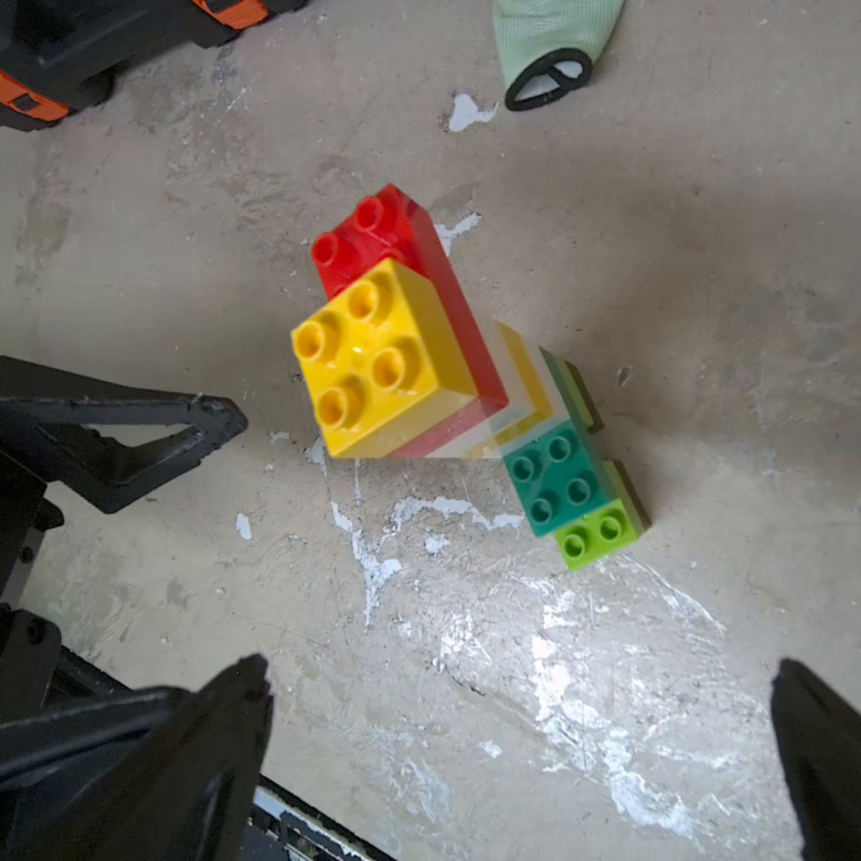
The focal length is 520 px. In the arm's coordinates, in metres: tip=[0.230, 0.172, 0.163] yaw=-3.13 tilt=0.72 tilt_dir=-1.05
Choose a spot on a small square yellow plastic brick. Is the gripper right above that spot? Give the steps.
Small square yellow plastic brick: pixel (386, 373)
Where the gripper would land: (647, 567)
Error right in the picture ≈ -0.028 m
Error up in the picture ≈ 0.057 m
Picture right, in the arm's axes = (cos(yaw), sin(yaw)) = (cos(-3.13), sin(-3.13)) = (-1.000, -0.012)
Picture up, in the arm's axes = (-sin(yaw), cos(yaw)) = (0.012, -1.000)
Move = error right × picture right + error up × picture up = -0.028 × (-1.000, -0.012) + 0.057 × (0.012, -1.000) = (0.029, -0.057) m
Target = tip + move = (0.230, 0.172) + (0.029, -0.057) = (0.259, 0.115) m
Distance to move = √(0.029² + (-0.057)²) = 0.064 m
Lined up (within 0.02 m)? 0.064 ≥ 0.02, so no
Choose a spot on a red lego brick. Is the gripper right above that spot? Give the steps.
Red lego brick: pixel (391, 229)
Where the gripper would land: (647, 567)
Error right in the picture ≈ -0.042 m
Error up in the picture ≈ 0.098 m
Picture right, in the arm's axes = (cos(yaw), sin(yaw)) = (cos(-3.13), sin(-3.13)) = (-1.000, -0.012)
Picture up, in the arm's axes = (-sin(yaw), cos(yaw)) = (0.012, -1.000)
Move = error right × picture right + error up × picture up = -0.042 × (-1.000, -0.012) + 0.098 × (0.012, -1.000) = (0.043, -0.097) m
Target = tip + move = (0.230, 0.172) + (0.043, -0.097) = (0.273, 0.075) m
Distance to move = √(0.043² + (-0.097)²) = 0.106 m
Lined up (within 0.02 m)? 0.106 ≥ 0.02, so no
